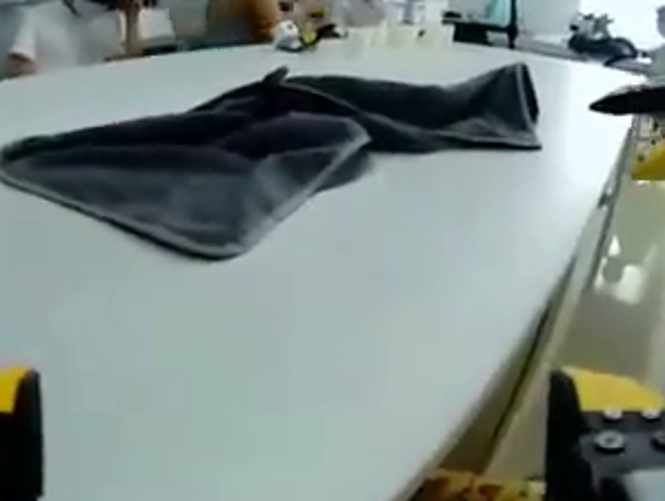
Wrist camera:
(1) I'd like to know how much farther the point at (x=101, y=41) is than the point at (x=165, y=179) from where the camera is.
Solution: 1216 millimetres
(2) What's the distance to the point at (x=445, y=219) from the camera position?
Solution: 401 millimetres
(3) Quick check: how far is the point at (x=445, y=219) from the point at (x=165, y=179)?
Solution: 257 millimetres
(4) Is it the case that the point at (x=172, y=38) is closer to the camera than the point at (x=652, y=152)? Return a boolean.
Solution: False
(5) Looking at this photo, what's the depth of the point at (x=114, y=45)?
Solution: 1685 millimetres
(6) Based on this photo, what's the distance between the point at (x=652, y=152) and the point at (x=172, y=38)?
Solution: 2555 millimetres
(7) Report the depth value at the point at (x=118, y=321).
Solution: 260 millimetres
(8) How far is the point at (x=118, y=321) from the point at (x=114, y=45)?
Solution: 1857 millimetres
